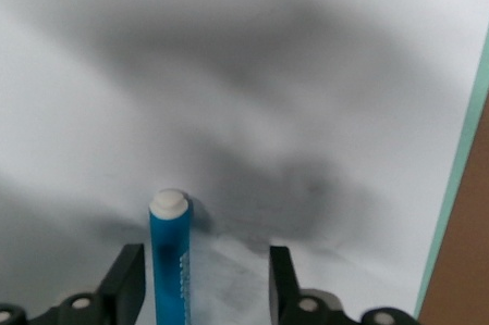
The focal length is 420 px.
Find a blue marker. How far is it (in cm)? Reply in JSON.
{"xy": [172, 288], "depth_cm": 17.4}
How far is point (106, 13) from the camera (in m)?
0.151
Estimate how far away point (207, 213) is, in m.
0.177
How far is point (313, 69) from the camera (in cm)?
15.4
